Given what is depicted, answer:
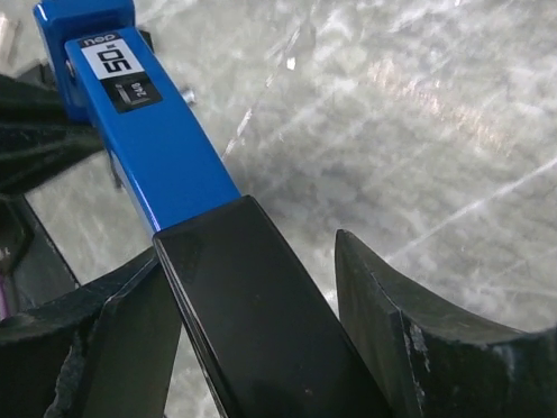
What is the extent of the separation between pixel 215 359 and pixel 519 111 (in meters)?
0.19

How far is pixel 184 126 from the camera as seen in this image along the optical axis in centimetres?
14.2

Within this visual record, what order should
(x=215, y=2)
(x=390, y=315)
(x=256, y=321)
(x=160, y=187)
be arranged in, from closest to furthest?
(x=390, y=315), (x=256, y=321), (x=160, y=187), (x=215, y=2)

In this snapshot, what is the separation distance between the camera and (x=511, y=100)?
214 mm

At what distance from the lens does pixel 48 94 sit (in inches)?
8.34

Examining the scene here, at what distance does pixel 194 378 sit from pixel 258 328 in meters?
0.23

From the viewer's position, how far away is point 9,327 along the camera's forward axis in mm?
69

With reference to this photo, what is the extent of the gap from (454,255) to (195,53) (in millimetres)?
237

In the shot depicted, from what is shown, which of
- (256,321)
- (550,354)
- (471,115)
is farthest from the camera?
(471,115)

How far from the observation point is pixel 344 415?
0.294 ft

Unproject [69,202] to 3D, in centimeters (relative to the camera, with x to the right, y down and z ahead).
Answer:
(-19.6, -0.6, 41.1)

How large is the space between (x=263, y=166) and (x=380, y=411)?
0.722 ft

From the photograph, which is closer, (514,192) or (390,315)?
(390,315)

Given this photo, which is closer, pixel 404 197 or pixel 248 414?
pixel 248 414

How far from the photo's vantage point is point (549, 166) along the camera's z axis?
204 mm

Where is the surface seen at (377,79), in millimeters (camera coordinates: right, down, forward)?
(58, -75, 253)

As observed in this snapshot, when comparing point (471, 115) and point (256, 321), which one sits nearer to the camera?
point (256, 321)

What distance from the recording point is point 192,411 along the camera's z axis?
0.31m

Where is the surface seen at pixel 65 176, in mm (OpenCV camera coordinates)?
(-204, -31, 419)

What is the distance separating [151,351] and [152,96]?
0.278 ft

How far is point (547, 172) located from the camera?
20.4 cm

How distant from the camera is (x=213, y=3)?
329mm

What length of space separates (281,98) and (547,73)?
15.1cm
